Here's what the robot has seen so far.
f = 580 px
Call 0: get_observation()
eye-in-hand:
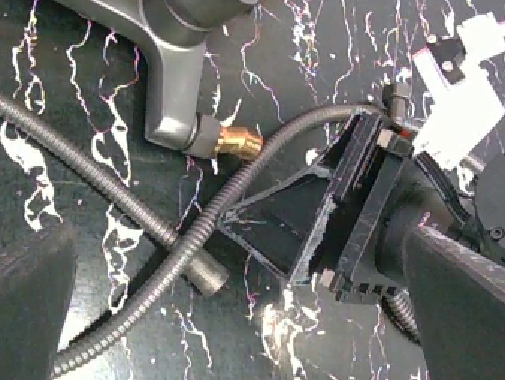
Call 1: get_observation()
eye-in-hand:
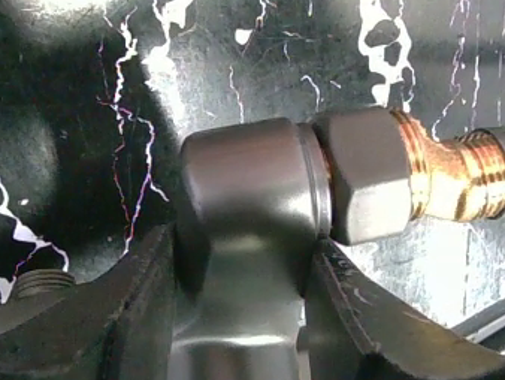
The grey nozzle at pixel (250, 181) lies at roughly 11.8 cm from the camera.
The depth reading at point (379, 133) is 12.0 cm.
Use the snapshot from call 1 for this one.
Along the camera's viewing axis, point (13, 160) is 18.2 cm out.
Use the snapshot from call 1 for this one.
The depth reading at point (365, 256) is 27.7 cm.
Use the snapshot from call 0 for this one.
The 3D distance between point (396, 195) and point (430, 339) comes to 17.5 cm.
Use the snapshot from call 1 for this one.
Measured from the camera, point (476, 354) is 7.3 cm away.
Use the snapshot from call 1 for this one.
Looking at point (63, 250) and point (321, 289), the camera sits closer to point (321, 289).
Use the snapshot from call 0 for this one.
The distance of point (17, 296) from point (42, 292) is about 1.4 cm.
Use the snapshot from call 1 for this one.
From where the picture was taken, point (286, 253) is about 12.7 cm away.
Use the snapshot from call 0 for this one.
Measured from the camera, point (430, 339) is 13.2 cm away.
